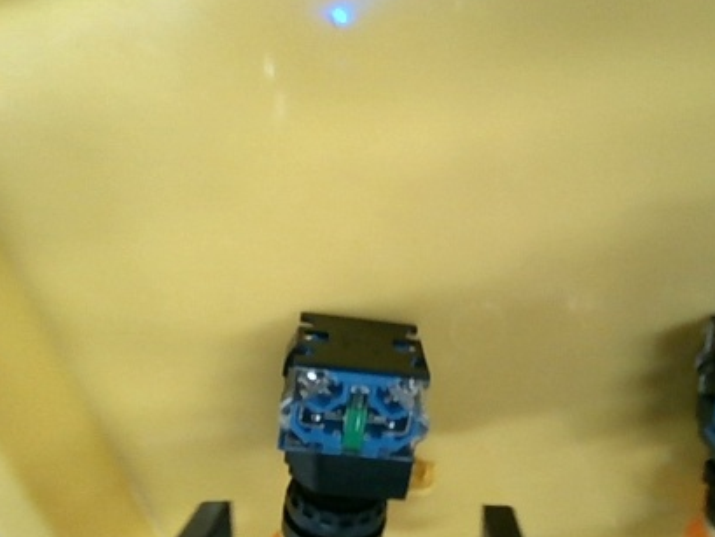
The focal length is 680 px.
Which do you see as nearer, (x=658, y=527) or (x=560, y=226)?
(x=560, y=226)

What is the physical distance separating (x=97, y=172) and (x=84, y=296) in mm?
35

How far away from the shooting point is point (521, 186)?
0.565 feet

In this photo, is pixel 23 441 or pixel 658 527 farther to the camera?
pixel 658 527

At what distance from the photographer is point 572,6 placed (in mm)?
155

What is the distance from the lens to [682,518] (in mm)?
216

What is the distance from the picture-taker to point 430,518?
8.48 inches

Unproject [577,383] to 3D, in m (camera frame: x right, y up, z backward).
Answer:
(0.065, -0.034, -0.196)

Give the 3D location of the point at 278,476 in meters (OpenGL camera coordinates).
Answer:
(-0.024, -0.064, -0.209)

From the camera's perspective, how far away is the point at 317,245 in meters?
0.179

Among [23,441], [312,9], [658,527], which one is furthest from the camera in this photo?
[658,527]

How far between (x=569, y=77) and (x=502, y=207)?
0.035 m

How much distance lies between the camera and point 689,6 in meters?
0.155

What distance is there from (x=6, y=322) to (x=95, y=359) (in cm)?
2.4

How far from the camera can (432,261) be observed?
0.592 feet

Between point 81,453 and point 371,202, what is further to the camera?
point 81,453

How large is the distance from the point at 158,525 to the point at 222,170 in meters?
0.118

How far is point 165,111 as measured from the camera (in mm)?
166

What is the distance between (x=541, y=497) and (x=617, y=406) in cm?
4.0

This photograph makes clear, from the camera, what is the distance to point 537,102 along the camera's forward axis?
0.538 feet

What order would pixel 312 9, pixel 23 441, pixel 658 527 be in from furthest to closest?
1. pixel 658 527
2. pixel 23 441
3. pixel 312 9

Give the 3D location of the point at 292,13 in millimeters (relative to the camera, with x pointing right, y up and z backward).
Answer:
(-15, 58, -157)

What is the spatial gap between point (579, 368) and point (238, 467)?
10.7cm
